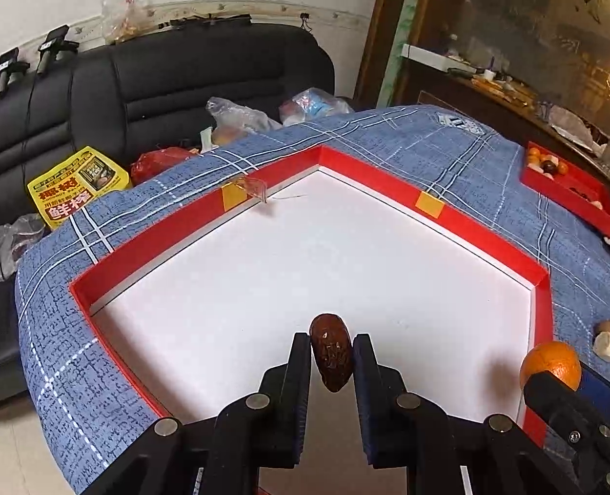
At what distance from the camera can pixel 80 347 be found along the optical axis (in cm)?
12.8

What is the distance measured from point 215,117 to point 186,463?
908 mm

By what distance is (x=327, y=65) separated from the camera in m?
1.163

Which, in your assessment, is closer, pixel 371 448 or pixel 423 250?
pixel 371 448

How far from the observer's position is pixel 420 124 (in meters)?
0.504

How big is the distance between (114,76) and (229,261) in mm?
966

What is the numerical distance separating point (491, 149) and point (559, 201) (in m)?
0.174

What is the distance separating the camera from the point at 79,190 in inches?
22.50

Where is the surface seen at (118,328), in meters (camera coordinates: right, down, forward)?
(-0.108, 0.044, 0.144)

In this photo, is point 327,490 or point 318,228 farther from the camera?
point 318,228

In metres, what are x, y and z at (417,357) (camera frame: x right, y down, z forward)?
(0.068, 0.066, 0.163)

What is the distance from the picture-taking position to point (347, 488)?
10.5 cm

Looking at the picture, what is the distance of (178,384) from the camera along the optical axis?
131 millimetres

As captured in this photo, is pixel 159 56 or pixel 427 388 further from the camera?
pixel 159 56

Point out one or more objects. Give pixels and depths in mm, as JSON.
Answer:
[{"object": "yellow printed packet", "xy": [79, 184], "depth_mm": 587}, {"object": "large red-walled shallow cardboard tray", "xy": [143, 243], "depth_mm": 165}, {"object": "black sofa", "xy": [129, 82], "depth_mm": 756}, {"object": "wrinkled dark-brown date", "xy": [333, 352], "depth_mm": 113}]

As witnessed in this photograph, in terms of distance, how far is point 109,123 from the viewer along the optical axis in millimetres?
764

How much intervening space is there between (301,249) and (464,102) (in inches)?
39.13

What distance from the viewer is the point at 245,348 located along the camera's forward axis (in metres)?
0.153
